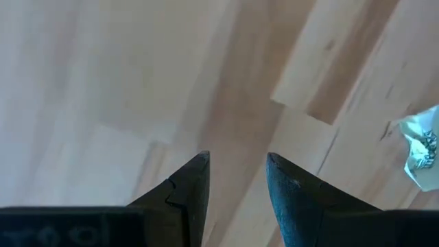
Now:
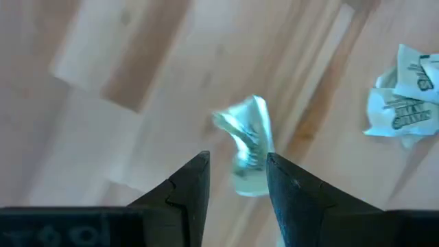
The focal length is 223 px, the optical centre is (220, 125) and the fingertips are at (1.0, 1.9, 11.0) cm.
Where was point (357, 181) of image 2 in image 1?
out of view
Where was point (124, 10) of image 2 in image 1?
[329, 38]
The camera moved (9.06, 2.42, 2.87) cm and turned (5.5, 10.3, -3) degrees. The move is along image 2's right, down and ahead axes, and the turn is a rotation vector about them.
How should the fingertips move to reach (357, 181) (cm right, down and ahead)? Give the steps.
Same point in image 1: out of view, so can't triangulate
Depth by eye ≈ 16.0 cm
Right of the camera = (x - centre x) · depth / focal length = (357 - 220) · 16.0 / 223 = 9.8 cm
Down from the camera = (y - centre y) · depth / focal length = (181 - 125) · 16.0 / 223 = 4.0 cm
Offset = (right, down, depth) - fingertips = (9.8, 4.0, 16.0) - (1.0, 1.9, 11.0) = (8.8, 2.1, 5.0) cm
Between the fingers? no
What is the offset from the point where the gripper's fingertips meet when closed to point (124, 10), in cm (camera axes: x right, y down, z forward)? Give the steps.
Same point in image 1: (329, 38)
Lens distortion: small
Without the rotation = (329, 38) rotated by (-5.5, -10.3, 3) degrees = (284, 71)
Shift in x = 284 - 124 = 160 px
Pixels from centre = 284 - 220 = 64 px
Depth = (focal length · move right - pixels from centre · move ahead) / shift = (223 · 9.06 - 64 · 2.87) / 160 = (2020.38 - 183.68) / 160 = 1836.7 / 160 = 11.5 cm
Right of the camera = (x - centre x) · depth / focal length = (124 - 220) · 11.5 / 223 = -5.0 cm
Down from the camera = (y - centre y) · depth / focal length = (10 - 125) · 11.5 / 223 = -5.9 cm
Offset = (right, down, depth) - fingertips = (-5.0, -5.9, 11.5) - (1.0, 1.9, 11.0) = (-6.0, -7.8, 0.5) cm
Between the fingers? no
